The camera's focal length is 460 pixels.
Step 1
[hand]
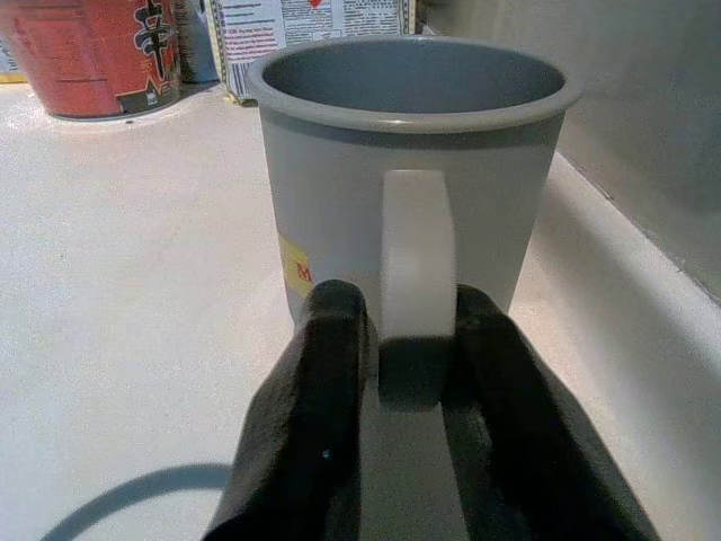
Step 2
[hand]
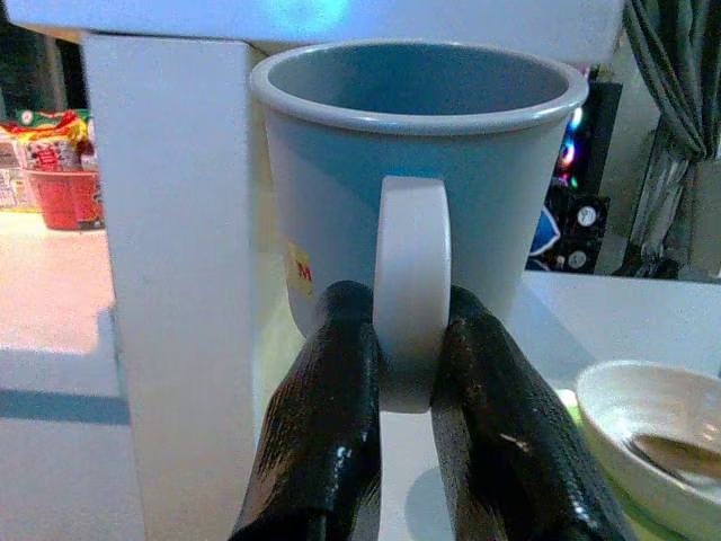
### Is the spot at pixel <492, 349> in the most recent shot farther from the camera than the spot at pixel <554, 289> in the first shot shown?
nope

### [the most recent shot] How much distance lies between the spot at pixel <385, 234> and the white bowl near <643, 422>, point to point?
0.359 metres

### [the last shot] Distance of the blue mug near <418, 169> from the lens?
0.090 metres

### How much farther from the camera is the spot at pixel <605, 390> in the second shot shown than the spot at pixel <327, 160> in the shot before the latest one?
0.249 metres

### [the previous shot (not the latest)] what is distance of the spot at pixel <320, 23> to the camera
0.302 metres

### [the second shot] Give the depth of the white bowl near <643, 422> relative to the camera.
0.344 metres

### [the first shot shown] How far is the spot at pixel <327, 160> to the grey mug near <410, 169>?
0.019 metres

